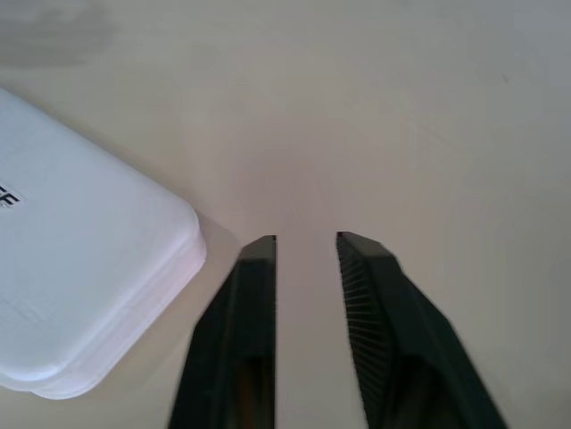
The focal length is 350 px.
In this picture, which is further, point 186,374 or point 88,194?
point 88,194

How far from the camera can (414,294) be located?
6.7 centimetres

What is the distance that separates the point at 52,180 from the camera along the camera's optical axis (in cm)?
14.8

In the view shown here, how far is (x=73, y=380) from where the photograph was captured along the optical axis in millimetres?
120

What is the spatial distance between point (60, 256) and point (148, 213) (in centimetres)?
3.5

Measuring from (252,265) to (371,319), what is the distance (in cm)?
2.7

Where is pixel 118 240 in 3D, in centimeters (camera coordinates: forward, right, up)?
(13.3, -6.2, -1.0)

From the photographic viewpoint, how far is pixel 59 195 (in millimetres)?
144

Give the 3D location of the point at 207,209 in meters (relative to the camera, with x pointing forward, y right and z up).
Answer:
(0.175, -0.036, 0.002)

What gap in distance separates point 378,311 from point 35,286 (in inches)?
4.71

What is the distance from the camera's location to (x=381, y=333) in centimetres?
6.4

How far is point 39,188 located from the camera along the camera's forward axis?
0.14 meters

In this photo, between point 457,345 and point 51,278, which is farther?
point 51,278

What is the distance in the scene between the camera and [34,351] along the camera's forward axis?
112 millimetres

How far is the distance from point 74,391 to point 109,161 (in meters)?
0.09

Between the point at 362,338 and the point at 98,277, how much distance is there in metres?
0.10

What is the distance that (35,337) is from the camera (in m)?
0.11

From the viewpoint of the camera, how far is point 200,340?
0.215ft

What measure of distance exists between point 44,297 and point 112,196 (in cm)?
4.5

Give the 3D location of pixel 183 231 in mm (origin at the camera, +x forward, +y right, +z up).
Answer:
(137, -38, -7)
